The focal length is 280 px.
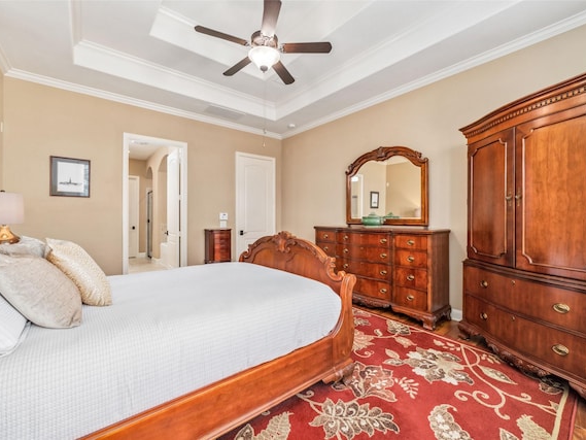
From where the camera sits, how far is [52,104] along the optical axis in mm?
3277

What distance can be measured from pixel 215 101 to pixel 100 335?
3675 mm

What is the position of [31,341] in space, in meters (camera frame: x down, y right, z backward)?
(0.45, -0.98, -1.00)

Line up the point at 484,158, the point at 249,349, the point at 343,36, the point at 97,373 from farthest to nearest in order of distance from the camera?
the point at 343,36 → the point at 484,158 → the point at 249,349 → the point at 97,373

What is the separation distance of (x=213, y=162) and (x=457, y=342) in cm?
408

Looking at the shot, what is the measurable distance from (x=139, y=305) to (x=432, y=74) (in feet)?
12.2

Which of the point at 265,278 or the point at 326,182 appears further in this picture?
the point at 326,182

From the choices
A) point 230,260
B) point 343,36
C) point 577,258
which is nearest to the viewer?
point 577,258

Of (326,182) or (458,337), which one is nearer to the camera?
(458,337)

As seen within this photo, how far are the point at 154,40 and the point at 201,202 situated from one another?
7.43 ft

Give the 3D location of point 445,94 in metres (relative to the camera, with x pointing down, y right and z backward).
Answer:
(-1.44, 1.74, -3.21)

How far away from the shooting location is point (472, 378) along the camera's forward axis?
198 centimetres

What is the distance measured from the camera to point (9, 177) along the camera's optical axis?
306 cm

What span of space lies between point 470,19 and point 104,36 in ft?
11.7

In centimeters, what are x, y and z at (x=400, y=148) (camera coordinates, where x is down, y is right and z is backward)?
(-91, 138, -359)

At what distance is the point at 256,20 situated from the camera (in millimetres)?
2928

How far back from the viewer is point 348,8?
2.65 m

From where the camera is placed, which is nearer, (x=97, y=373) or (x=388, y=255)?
(x=97, y=373)

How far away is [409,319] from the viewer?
3119 millimetres

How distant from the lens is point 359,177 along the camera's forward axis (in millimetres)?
4128

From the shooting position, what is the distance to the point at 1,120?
2940 millimetres

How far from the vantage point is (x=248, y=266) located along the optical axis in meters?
2.51

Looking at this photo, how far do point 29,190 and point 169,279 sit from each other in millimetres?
2562
